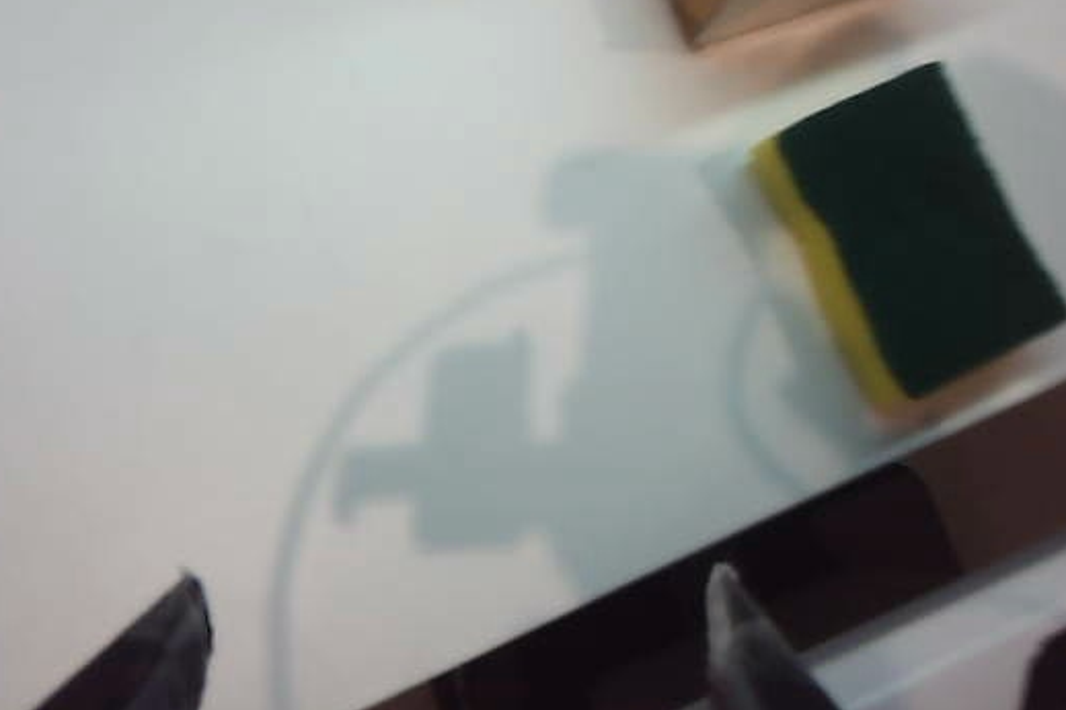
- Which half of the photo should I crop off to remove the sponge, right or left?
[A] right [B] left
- [A]
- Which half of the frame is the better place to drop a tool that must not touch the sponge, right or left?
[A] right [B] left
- [B]
